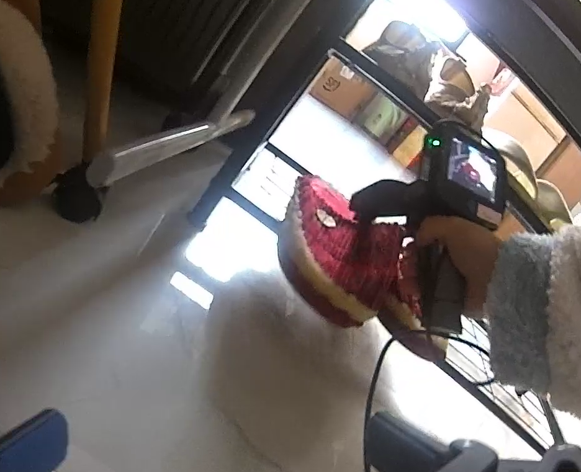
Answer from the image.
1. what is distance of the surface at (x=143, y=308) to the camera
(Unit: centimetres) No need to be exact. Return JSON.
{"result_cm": 35}
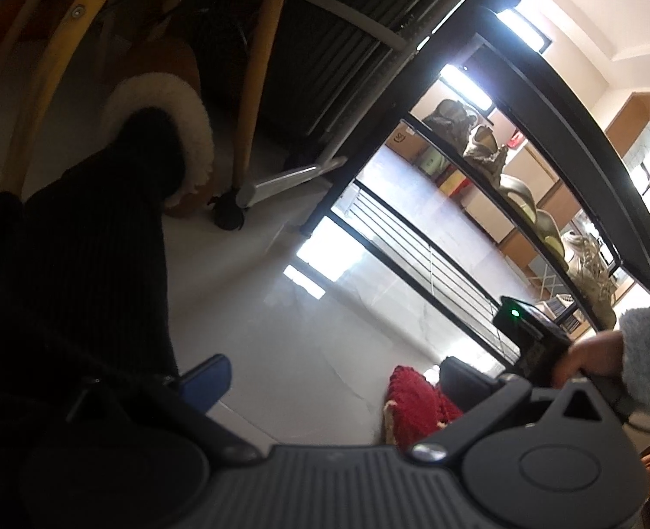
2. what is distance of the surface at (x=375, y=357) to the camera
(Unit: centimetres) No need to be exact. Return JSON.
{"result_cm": 41}
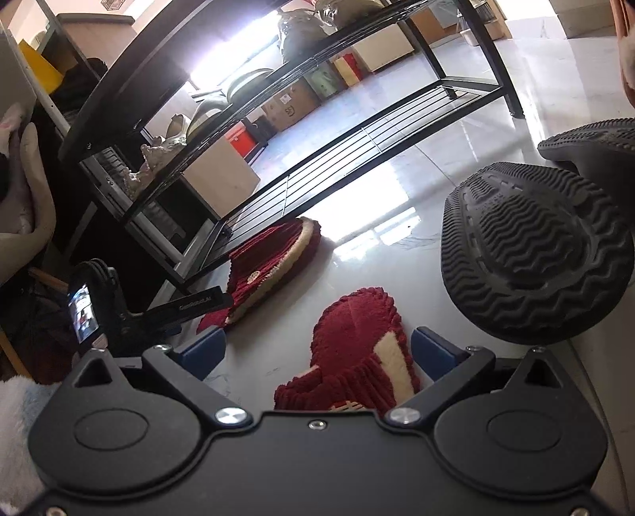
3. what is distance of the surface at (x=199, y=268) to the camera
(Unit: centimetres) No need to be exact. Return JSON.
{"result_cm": 64}
